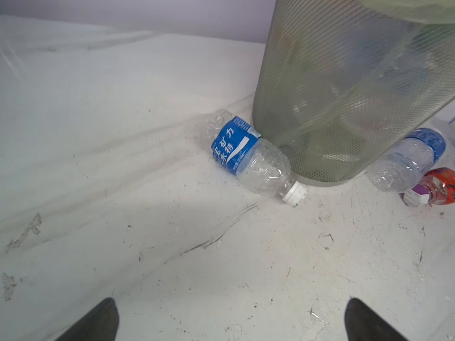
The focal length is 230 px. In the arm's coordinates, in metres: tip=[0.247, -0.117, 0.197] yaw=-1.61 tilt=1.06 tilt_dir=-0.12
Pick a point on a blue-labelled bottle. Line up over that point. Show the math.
Blue-labelled bottle: pixel (241, 153)
Where the gripper would land: (206, 332)
Offset right in the image ≈ 0.033 m
Offset up in the image ≈ 0.186 m
Image right, in the arm's axes = (cos(yaw), sin(yaw)) = (cos(-1.61), sin(-1.61)) = (-0.039, -0.999)
Image up, in the arm's axes = (-sin(yaw), cos(yaw)) = (0.999, -0.039)
Move = offset right · image right + offset up · image up = 0.033 · (-0.039, -0.999) + 0.186 · (0.999, -0.039) = (0.185, -0.040) m
Goal = tip + move = (0.247, -0.117) + (0.185, -0.040) = (0.432, -0.157) m
Length of the move = √(0.185² + (-0.040)²) = 0.189 m
Lined up already (within 0.02 m)? 0.189 ≥ 0.02, so no
